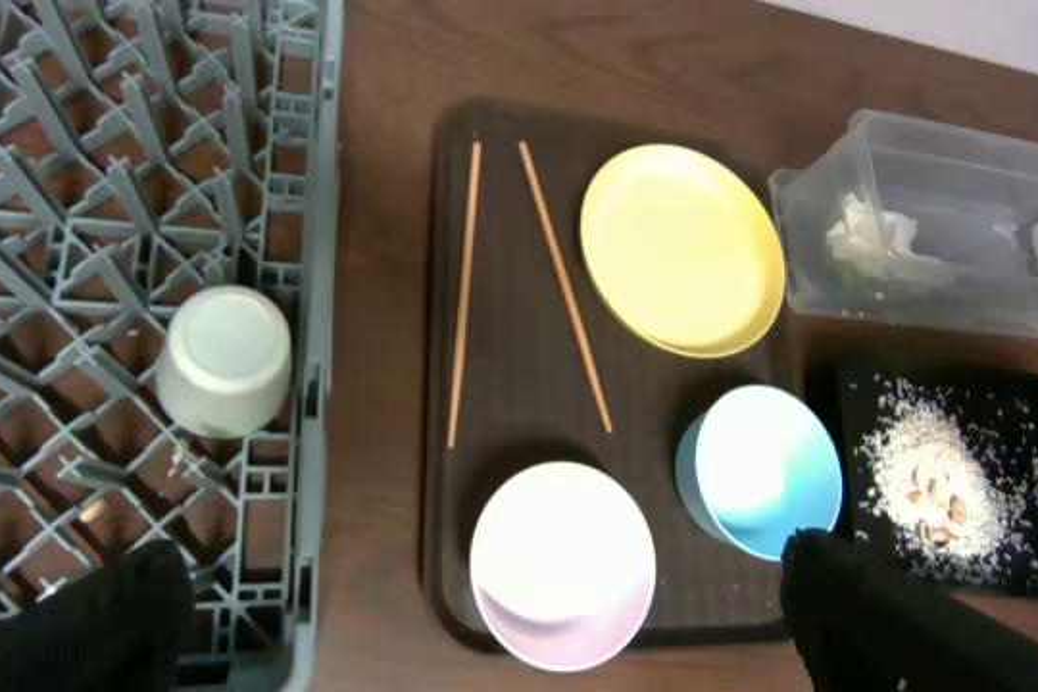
- further back: the white bowl at (223,362) or the thin wooden chopstick at (525,156): thin wooden chopstick
- the yellow plate - width (metres): 0.187
- est. distance the yellow plate at (685,258) to the thin wooden chopstick at (525,156) (metres): 0.156
- width (the white bowl at (223,362)) (metres): 0.064
- the yellow plate z-depth (metres): 0.516
